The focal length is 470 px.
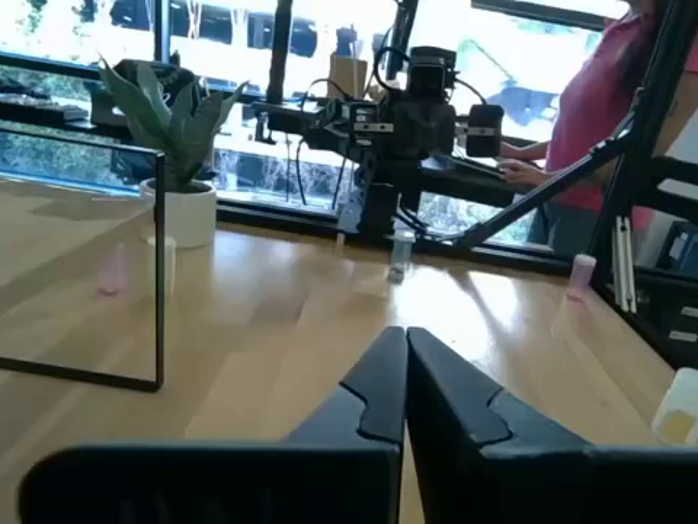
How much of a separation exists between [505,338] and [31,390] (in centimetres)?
44.8

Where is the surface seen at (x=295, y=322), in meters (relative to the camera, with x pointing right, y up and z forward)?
(-0.056, -0.064, 0.498)

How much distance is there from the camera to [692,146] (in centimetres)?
129.8

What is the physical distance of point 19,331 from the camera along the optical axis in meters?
0.416

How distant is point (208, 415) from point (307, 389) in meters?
0.083

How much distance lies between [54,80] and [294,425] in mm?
2523

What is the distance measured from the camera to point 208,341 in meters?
0.441

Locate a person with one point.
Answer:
(598, 109)

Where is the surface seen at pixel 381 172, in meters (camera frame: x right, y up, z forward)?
(0.050, 0.136, 0.719)

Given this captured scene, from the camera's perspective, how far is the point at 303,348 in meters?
0.451

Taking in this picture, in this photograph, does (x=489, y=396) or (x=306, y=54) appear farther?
(x=306, y=54)

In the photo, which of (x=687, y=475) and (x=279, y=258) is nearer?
(x=687, y=475)

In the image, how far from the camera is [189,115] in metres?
0.592

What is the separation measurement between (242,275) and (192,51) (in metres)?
1.068

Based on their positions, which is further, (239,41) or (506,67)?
(506,67)

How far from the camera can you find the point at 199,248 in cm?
65.6

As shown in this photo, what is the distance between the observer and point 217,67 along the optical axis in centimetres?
139.6

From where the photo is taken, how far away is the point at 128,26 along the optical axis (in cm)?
179.8
